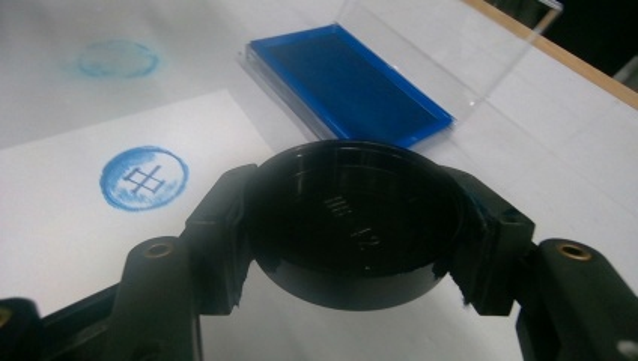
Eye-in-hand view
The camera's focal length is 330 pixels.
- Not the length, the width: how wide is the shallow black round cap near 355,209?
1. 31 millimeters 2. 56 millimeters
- 2.
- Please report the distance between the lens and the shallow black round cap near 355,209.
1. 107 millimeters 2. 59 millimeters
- 1.
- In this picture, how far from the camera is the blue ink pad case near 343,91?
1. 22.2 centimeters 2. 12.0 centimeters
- 1.
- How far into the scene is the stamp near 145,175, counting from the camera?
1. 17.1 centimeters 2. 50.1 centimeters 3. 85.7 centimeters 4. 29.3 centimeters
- 1.
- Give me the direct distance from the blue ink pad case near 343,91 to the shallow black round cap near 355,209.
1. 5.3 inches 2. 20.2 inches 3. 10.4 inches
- 1.
